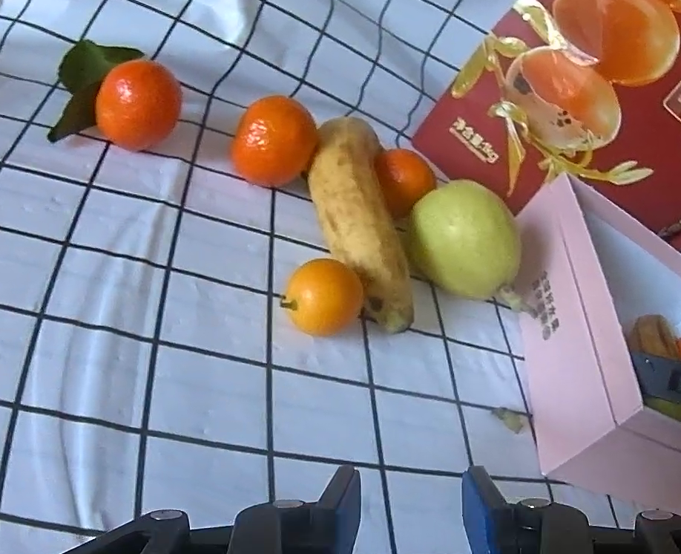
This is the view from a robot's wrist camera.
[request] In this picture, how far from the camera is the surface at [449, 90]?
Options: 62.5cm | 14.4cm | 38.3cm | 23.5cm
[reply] 38.3cm
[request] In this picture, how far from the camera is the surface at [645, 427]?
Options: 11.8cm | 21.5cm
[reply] 21.5cm
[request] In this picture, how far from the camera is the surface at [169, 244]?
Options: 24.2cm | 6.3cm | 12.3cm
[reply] 24.2cm
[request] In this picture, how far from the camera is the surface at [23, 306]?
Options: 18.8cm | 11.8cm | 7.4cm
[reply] 18.8cm
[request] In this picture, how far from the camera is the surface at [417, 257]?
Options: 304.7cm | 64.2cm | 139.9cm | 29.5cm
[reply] 29.5cm
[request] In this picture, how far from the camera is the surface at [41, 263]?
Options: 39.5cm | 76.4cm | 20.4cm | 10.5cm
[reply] 20.4cm
